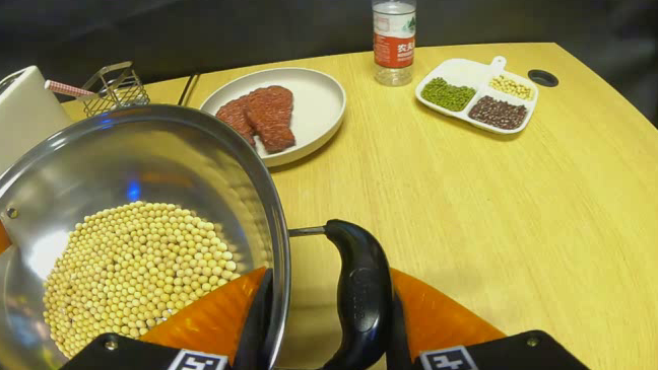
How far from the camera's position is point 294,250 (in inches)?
11.59

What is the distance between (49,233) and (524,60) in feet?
2.381

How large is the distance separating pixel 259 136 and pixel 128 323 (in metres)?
0.287

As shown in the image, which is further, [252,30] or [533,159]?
[252,30]

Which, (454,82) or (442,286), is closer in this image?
(442,286)

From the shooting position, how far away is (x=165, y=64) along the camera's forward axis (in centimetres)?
52.7

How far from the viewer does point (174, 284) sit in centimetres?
18.9

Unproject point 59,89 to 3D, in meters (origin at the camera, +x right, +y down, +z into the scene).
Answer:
(-0.371, -0.131, 0.314)

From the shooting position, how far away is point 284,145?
37.5 centimetres

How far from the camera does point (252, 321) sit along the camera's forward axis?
10.1cm

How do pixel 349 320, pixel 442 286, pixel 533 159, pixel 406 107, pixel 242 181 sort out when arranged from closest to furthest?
pixel 349 320 < pixel 242 181 < pixel 442 286 < pixel 533 159 < pixel 406 107

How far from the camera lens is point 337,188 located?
0.343 m

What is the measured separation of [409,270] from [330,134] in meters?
0.194

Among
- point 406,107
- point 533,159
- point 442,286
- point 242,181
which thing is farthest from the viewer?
point 406,107

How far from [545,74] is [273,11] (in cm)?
48.7

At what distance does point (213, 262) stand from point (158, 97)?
429 millimetres

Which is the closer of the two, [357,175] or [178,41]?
[357,175]

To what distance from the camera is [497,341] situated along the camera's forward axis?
0.073 meters

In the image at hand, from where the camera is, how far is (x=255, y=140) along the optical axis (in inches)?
15.50

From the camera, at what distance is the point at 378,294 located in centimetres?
11.0

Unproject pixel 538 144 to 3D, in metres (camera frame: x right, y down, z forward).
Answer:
(0.262, -0.047, 0.343)

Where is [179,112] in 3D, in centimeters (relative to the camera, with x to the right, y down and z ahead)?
(-10.3, -5.4, 20.2)

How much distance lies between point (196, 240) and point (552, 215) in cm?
32.6
